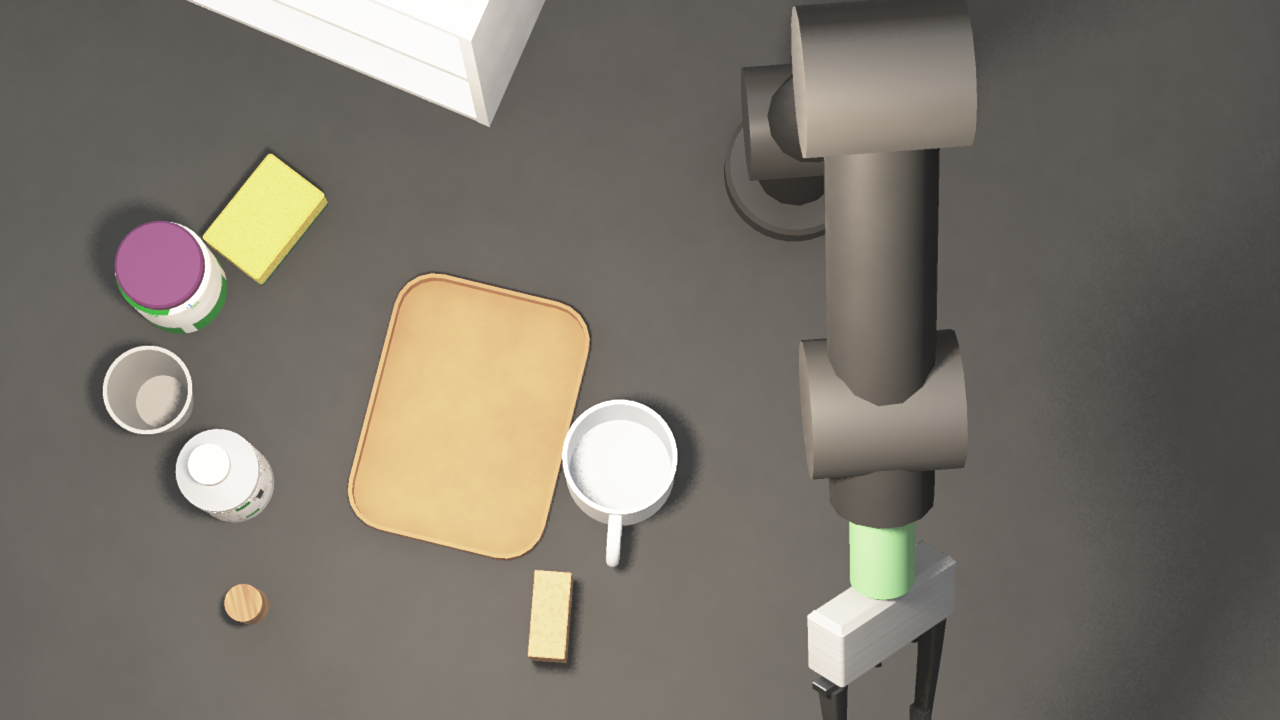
Along the camera's viewing axis, the bottle at (224, 475) is 212 centimeters out.
The 3D distance between the cylinder at (246, 604) and the jar at (170, 277) comes to 26 centimeters.
The distance between the lens and the cylinder at (246, 604) is 220 centimeters.
The mug at (619, 466) lies at roughly 226 centimeters from the camera.
Going straight from the spot at (483, 33) to the spot at (275, 692) covers 55 centimeters.
The estimated depth of the jar at (170, 277) from the camera is 217 centimeters.
